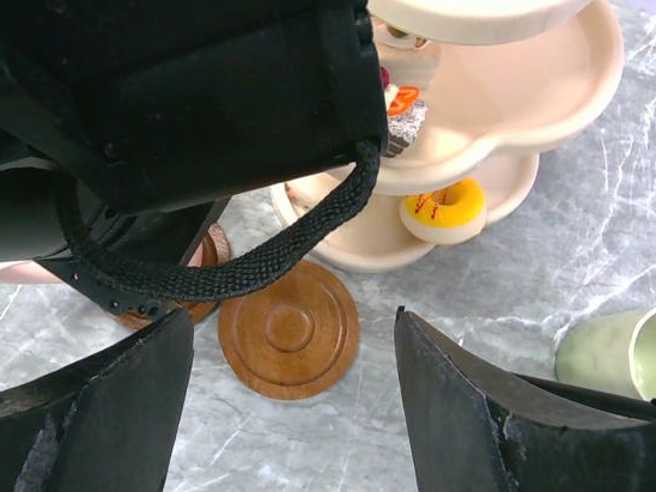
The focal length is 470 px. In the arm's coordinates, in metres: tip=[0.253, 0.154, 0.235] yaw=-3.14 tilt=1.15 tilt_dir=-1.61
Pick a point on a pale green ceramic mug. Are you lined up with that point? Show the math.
Pale green ceramic mug: at (626, 353)
Spot straight below the gripper: (292, 320)
Gap right in the image ≈ 0.229 m
Gap up in the image ≈ 0.005 m (as if seen from straight overhead; perspective puts the point's pixel below the landing spot)
Image right, in the arm's axes = (cos(yaw), sin(yaw)) = (cos(-3.14), sin(-3.14)) = (-1.000, -0.002)
Image up, in the arm's axes = (-sin(yaw), cos(yaw)) = (0.002, -1.000)
Move = gap right × image right + gap up × image up = 0.229 × (-1.000, -0.002) + 0.005 × (0.002, -1.000) = (-0.229, -0.005) m
New position = tip + move = (0.253, 0.154) + (-0.229, -0.005) = (0.024, 0.149) m
Distance to move = √((-0.229)² + (-0.005)²) = 0.229 m
Lined up (within 0.02 m)? 0.229 ≥ 0.02, so no
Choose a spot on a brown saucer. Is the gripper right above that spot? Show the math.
Brown saucer: at (289, 336)
Spot straight below the gripper: (292, 320)
Gap right in the image ≈ 0.006 m
Gap up in the image ≈ 0.021 m (as if seen from straight overhead; perspective puts the point's pixel below the landing spot)
Image right, in the arm's axes = (cos(yaw), sin(yaw)) = (cos(-3.14), sin(-3.14)) = (-1.000, -0.002)
Image up, in the arm's axes = (-sin(yaw), cos(yaw)) = (0.002, -1.000)
Move = gap right × image right + gap up × image up = 0.006 × (-1.000, -0.002) + 0.021 × (0.002, -1.000) = (-0.006, -0.021) m
New position = tip + move = (0.253, 0.154) + (-0.006, -0.021) = (0.247, 0.133) m
Distance to move = √((-0.006)² + (-0.021)²) = 0.022 m
Lined up (within 0.02 m)? 0.022 ≥ 0.02, so no
